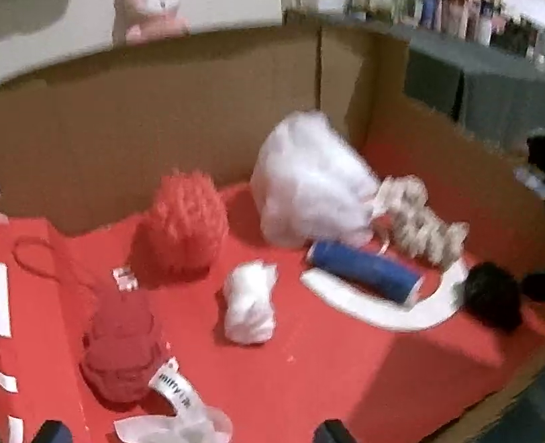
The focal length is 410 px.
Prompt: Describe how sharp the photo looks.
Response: Blurry and soft.

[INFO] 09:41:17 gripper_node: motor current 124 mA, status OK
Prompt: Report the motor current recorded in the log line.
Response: The motor current recorded is 124 mA.

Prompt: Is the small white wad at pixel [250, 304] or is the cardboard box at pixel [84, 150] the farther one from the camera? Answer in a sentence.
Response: The cardboard box is more distant.

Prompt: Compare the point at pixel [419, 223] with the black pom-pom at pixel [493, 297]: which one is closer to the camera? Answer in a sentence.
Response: The black pom-pom is closer to the camera.

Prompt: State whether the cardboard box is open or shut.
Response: Open.

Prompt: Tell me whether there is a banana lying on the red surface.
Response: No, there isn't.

